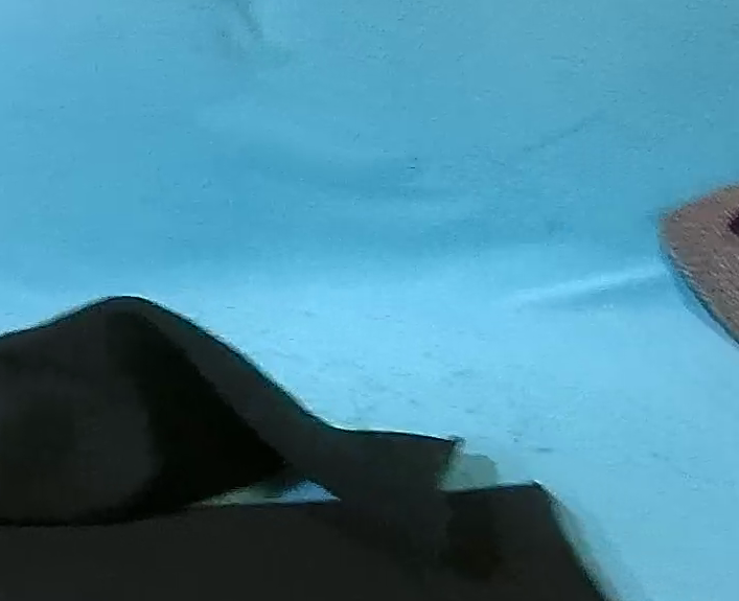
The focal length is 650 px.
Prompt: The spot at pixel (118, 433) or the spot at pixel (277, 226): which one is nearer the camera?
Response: the spot at pixel (118, 433)

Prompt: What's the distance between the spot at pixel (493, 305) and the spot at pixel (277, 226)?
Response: 19.2 centimeters

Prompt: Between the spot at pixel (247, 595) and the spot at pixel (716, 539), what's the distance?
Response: 20.9 centimeters

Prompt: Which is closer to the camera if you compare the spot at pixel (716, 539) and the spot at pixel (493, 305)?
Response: the spot at pixel (716, 539)

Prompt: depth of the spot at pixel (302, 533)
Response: 22.5 centimeters

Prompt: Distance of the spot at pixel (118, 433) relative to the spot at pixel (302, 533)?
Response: 7.9 centimeters

